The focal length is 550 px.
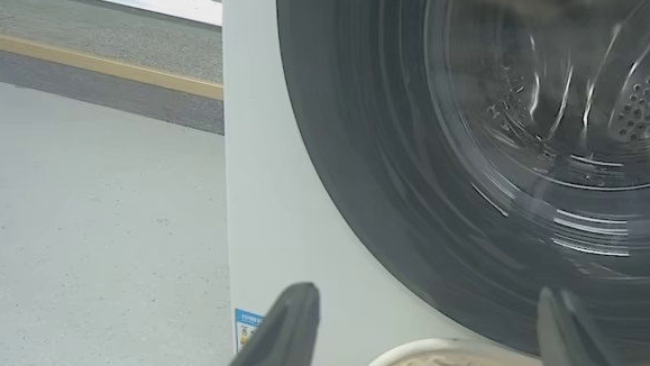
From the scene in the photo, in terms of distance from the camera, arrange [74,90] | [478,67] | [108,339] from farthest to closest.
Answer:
[74,90], [108,339], [478,67]

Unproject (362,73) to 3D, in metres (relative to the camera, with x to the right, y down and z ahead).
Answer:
(0.027, -0.078, 0.410)

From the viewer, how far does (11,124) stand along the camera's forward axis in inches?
50.55

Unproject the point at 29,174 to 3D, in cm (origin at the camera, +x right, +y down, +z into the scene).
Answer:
(-51.3, -1.0, 111.0)

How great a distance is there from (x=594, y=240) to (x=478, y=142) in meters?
0.12

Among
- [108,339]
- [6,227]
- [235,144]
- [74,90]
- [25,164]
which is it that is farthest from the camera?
[74,90]

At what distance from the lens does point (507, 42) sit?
0.41 metres

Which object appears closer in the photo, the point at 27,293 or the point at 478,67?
the point at 478,67

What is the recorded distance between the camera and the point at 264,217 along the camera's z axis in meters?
0.53

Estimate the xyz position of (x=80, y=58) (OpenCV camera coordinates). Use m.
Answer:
(-0.533, -0.271, 1.400)

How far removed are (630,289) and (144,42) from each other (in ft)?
4.26

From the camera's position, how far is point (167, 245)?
94.6 centimetres

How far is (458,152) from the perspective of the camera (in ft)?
1.46

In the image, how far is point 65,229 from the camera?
0.97 m

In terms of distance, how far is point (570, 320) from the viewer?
0.08 meters

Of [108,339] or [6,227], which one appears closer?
[108,339]

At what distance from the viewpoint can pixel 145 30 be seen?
1.49m

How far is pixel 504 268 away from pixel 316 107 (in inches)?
7.49

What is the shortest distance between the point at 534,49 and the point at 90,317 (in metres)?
0.66

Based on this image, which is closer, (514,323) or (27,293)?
(514,323)

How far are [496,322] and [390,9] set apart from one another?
25.6 cm

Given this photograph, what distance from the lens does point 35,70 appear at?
4.913ft

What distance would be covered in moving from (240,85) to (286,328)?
395 mm
